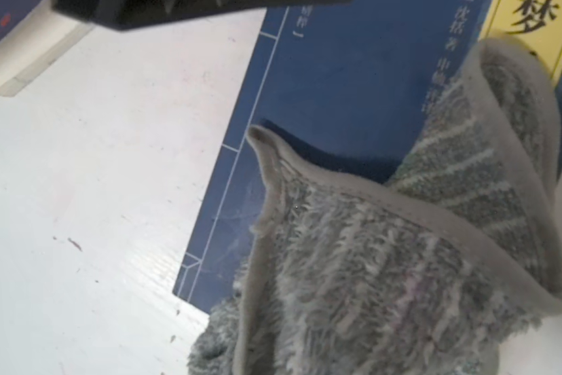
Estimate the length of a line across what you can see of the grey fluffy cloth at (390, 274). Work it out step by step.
Physical size ≈ 13.4 cm
Edges: (192, 349), (551, 215)
Size in pixels = sqrt((551 - 192)^2 + (349 - 215)^2) = 383 px
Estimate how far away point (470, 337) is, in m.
0.139
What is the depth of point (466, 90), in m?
0.158
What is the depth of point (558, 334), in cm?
16.8
